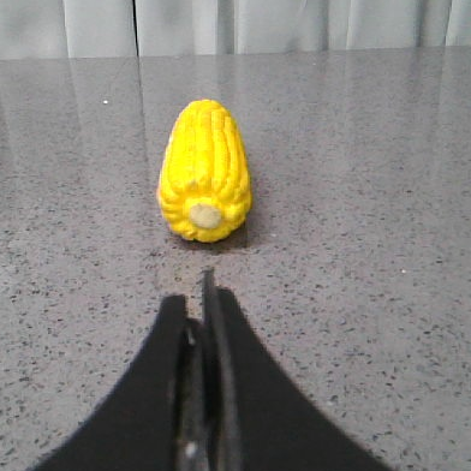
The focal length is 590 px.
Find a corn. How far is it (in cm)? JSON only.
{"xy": [204, 172], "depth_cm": 30.7}
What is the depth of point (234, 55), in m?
0.75
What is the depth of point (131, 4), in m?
0.74
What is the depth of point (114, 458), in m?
0.06
